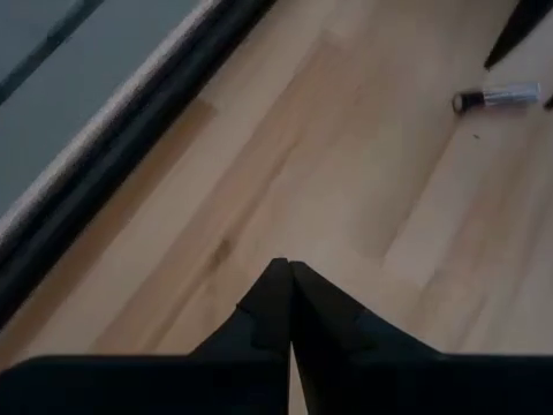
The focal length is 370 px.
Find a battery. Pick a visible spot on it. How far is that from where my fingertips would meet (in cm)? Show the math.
Where the fingertips would meet: pixel (287, 277), depth ≈ 11.0 cm
Battery: pixel (520, 93), depth ≈ 20.4 cm
Forward = object depth - fingertip depth = 20.4 - 11.0 = 9.4 cm
Right of the fingertips ≈ 13.8 cm
Down from the fingertips ≈ -8.4 cm
Distance = sqrt(forward^2 + right^2 + down^2) = sqrt(9.4^2 + 13.8^2 + (-8.4)^2) = 18.7 cm
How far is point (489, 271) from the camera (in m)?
0.175
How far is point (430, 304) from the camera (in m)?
0.171
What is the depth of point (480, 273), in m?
0.175
